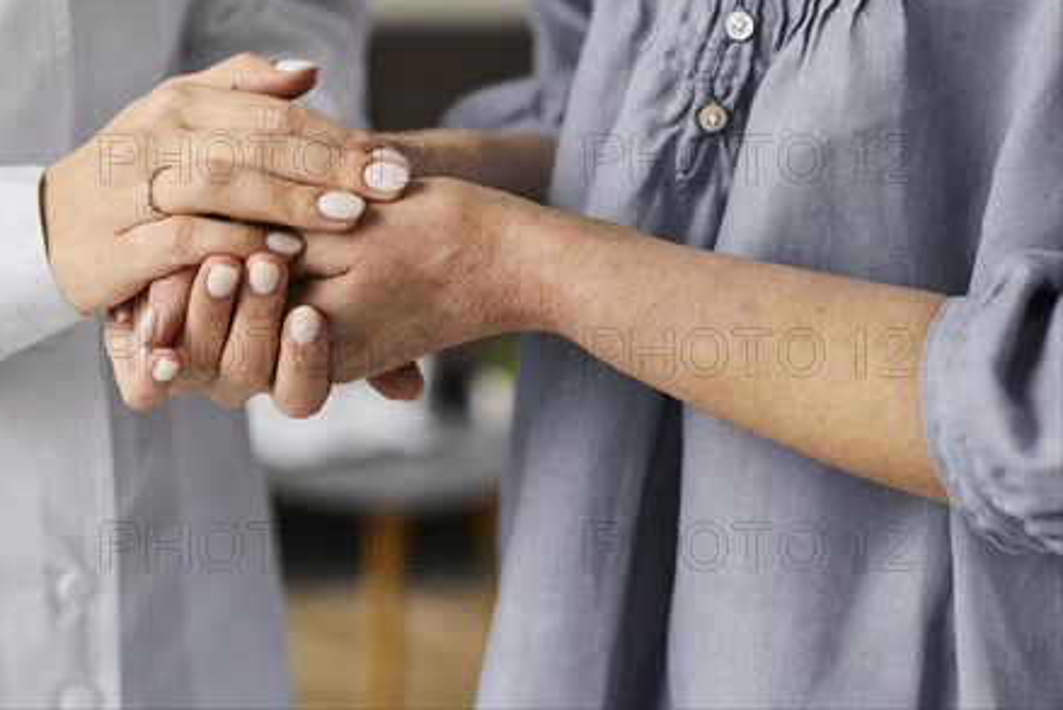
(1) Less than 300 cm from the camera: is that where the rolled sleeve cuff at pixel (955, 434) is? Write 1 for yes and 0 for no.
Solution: 1
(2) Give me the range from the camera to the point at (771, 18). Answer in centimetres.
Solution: 128.6 cm
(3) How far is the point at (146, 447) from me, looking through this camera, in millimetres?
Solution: 1482 mm
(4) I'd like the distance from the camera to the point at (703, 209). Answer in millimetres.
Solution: 1323 mm
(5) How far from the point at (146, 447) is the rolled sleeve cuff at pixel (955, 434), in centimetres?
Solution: 47.9 cm
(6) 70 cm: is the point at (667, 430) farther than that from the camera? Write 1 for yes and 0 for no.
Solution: 1
